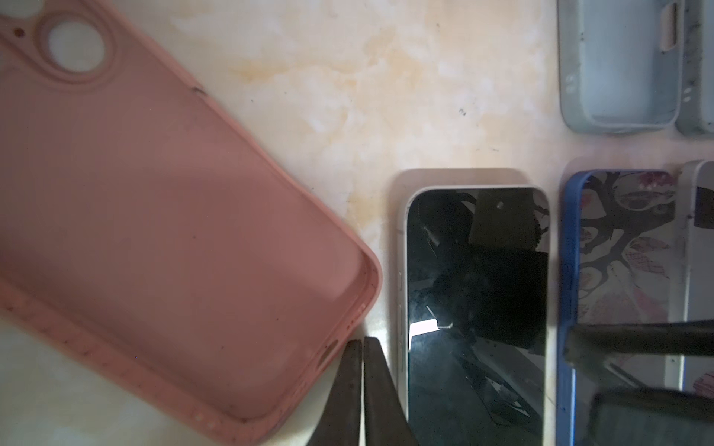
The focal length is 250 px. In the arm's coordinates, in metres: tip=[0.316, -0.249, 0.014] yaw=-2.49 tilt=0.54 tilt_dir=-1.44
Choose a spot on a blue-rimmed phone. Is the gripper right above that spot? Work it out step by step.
Blue-rimmed phone: pixel (626, 251)
Going straight down, the gripper lands at: (357, 349)
Error right in the image ≈ 0.146 m
Error up in the image ≈ 0.031 m
Image right, in the arm's axes = (cos(yaw), sin(yaw)) = (cos(-2.49), sin(-2.49)) = (-0.795, -0.606)
Image up, in the arm's axes = (-sin(yaw), cos(yaw)) = (0.606, -0.795)
Move = error right × image right + error up × image up = 0.146 × (-0.795, -0.606) + 0.031 × (0.606, -0.795) = (-0.097, -0.113) m
Target = tip + move = (0.316, -0.249) + (-0.097, -0.113) = (0.219, -0.362) m
Distance to move = √((-0.097)² + (-0.113)²) = 0.149 m
Lined up (within 0.02 m)? 0.149 ≥ 0.02, so no
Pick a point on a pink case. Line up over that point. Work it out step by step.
Pink case: pixel (174, 212)
Going straight down, the gripper lands at: (357, 349)
Error right in the image ≈ -0.060 m
Error up in the image ≈ 0.051 m
Image right, in the arm's axes = (cos(yaw), sin(yaw)) = (cos(-2.49), sin(-2.49)) = (-0.795, -0.606)
Image up, in the arm's axes = (-sin(yaw), cos(yaw)) = (0.606, -0.795)
Move = error right × image right + error up × image up = -0.060 × (-0.795, -0.606) + 0.051 × (0.606, -0.795) = (0.079, -0.004) m
Target = tip + move = (0.316, -0.249) + (0.079, -0.004) = (0.395, -0.253) m
Distance to move = √(0.079² + (-0.004)²) = 0.079 m
Lined up already (within 0.02 m)? 0.079 ≥ 0.02, so no
